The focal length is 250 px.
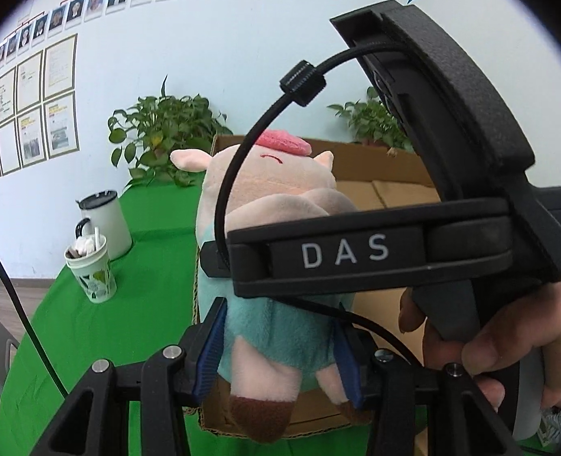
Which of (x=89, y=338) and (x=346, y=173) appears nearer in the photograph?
(x=89, y=338)

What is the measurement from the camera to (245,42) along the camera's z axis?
828 millimetres

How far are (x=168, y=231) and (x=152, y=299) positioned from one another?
0.168 m

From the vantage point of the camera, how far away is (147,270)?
0.333m

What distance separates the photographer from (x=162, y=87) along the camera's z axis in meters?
0.799

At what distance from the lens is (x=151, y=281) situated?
31.4 centimetres

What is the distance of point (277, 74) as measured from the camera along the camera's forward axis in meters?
0.920

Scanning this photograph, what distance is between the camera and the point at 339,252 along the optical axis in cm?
5.4

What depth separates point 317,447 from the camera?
144 mm

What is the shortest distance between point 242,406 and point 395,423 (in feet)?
0.225

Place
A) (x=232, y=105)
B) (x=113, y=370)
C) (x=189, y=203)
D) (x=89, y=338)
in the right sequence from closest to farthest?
(x=113, y=370) < (x=89, y=338) < (x=189, y=203) < (x=232, y=105)

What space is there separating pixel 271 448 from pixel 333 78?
3.999 feet

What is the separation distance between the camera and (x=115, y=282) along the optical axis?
0.949 ft

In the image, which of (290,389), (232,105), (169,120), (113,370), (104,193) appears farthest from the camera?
(232,105)

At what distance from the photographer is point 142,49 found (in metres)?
0.741

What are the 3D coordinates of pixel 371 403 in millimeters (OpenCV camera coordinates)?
(28, 53, 59)

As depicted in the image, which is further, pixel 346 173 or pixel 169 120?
pixel 169 120

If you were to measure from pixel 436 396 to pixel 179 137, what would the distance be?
846 millimetres

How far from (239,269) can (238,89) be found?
1.061 metres

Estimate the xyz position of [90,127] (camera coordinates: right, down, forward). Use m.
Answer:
(-0.882, -0.480, 0.834)

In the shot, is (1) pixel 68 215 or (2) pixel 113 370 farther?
(1) pixel 68 215

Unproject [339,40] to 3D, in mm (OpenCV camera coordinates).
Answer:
(273, -863, 877)

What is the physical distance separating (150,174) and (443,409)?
2.837 ft
